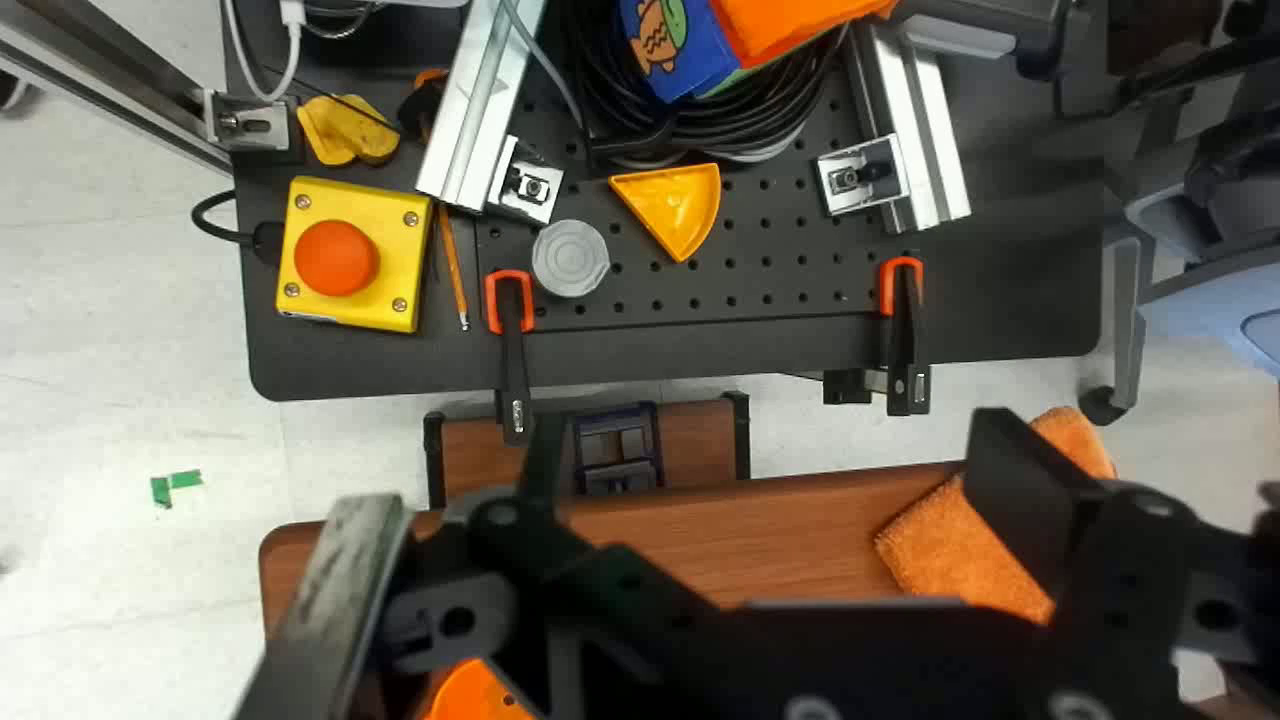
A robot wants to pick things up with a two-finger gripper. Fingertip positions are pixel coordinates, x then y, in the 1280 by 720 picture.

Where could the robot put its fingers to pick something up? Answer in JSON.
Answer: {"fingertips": [[536, 215], [593, 307]]}

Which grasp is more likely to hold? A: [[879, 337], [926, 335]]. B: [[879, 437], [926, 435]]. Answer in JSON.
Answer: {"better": "A", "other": "misses"}

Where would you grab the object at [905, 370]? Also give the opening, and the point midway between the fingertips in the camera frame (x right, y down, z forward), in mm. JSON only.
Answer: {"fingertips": [[877, 332], [927, 337]], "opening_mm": 38, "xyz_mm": [181, -19, 507]}

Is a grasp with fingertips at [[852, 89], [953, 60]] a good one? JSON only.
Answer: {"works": false, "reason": "off_balance"}

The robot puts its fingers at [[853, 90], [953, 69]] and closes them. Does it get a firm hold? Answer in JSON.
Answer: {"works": false, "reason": "slips"}

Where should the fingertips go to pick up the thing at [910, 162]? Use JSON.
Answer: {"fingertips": [[865, 163], [962, 134]]}

